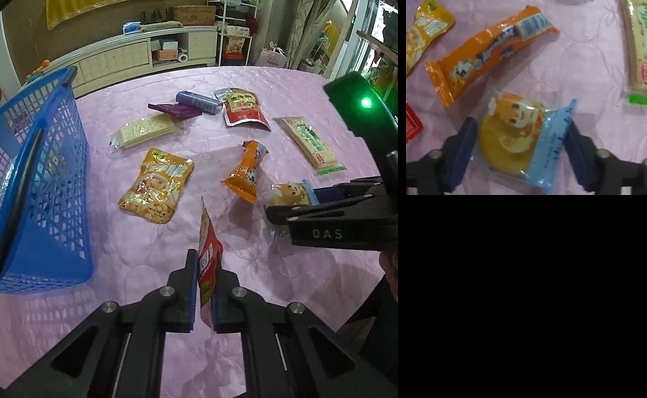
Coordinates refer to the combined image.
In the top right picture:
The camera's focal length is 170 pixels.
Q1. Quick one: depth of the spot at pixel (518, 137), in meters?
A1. It's about 0.101 meters away.

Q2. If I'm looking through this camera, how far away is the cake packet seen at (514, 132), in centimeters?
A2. It's roughly 10.2 centimeters from the lens.

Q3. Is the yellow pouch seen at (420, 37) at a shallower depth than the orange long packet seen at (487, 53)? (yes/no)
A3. No

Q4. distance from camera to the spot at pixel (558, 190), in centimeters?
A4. It's 11.8 centimeters away.

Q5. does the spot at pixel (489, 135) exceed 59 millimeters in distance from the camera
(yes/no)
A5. Yes

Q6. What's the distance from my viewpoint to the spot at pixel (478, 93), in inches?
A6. Somewhere near 5.4 inches.

